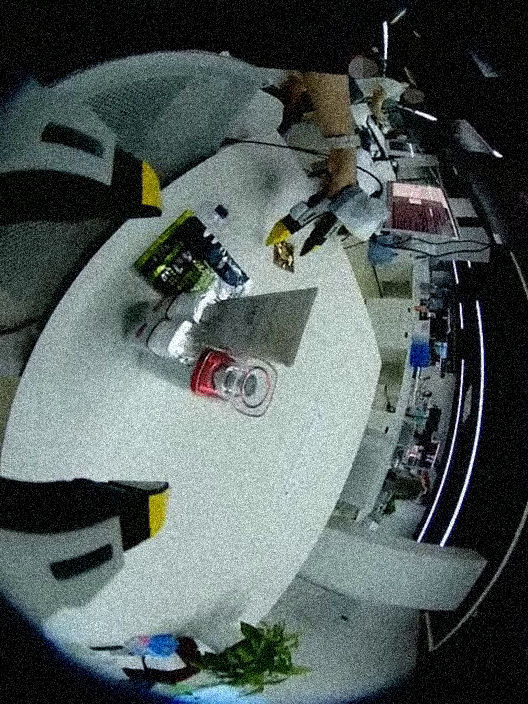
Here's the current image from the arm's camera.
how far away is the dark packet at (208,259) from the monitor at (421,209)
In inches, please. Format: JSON {"answer_in": 25}
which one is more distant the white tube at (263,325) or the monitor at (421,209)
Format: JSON {"answer": "monitor"}
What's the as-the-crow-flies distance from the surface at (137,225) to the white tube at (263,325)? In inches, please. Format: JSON {"answer_in": 8}
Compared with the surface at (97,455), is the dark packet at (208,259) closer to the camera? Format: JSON {"answer": false}
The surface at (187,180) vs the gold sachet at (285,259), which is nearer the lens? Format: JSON {"answer": "surface at (187,180)"}
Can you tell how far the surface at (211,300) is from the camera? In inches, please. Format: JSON {"answer_in": 7}
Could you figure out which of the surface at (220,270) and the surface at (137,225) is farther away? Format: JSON {"answer": "surface at (220,270)"}
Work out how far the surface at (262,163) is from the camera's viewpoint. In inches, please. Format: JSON {"answer_in": 14}
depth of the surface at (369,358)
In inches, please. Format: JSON {"answer_in": 36}
